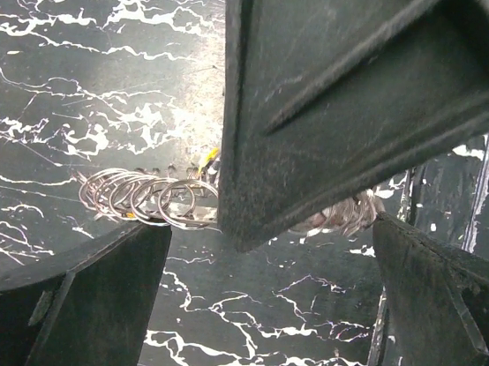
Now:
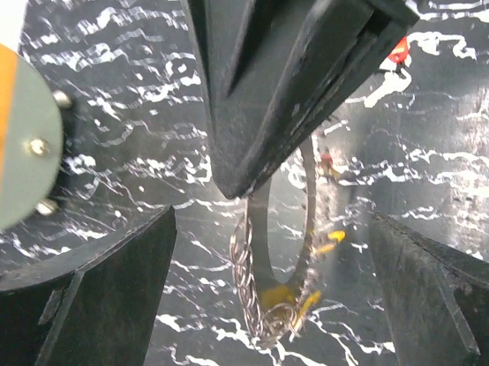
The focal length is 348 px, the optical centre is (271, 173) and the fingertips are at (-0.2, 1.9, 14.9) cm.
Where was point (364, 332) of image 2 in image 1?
[266, 319]
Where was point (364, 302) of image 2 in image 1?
[269, 291]
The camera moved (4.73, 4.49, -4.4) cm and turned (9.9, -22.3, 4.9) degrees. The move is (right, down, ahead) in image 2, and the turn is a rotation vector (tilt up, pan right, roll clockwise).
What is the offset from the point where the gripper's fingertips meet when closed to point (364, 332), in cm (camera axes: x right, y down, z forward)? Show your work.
Same point in image 1: (266, 319)
Lens distortion: small
Corrected for the turn = (266, 319) rotated by (-9.9, 22.3, -4.9) degrees = (434, 407)
Disparity in y = 407 - 332 = 75 px
Pixels from centre = 407 - 173 = 234 px
Depth = (focal length * move down - pixels from centre * move ahead) / disparity = (348 * 4.49 - 234 * (-4.4)) / 75 = (1562.52 - (-1029.6)) / 75 = 2592.12 / 75 = 34.6 cm
Right of the camera ≈ 9.4 cm
Down from the camera ≈ 15.9 cm
Offset = (right, down, depth) - fingertips = (9.4, 15.9, 34.6) - (-0.2, 1.9, 14.9) = (9.6, 14.0, 19.7) cm
Would closing now pinch that exact spot? no
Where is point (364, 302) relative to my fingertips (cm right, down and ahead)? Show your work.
Same point in image 1: (269, 291)
Lens distortion: small
Corrected for the turn = (269, 291) rotated by (-9.9, 22.3, -4.9) degrees = (433, 371)
Disparity in x = 433 - 364 = 69 px
Pixels from centre = 433 - 271 = 162 px
Depth = (focal length * move right - pixels from centre * move ahead) / disparity = (348 * 4.73 - 162 * (-4.4)) / 69 = (1646.04 - (-712.8)) / 69 = 2358.84 / 69 = 34.2 cm
Right of the camera ≈ 9.3 cm
Down from the camera ≈ 12.8 cm
Offset = (right, down, depth) - fingertips = (9.3, 12.8, 34.2) - (-0.2, 1.9, 14.9) = (9.5, 10.9, 19.3) cm
Would closing now pinch that exact spot? no
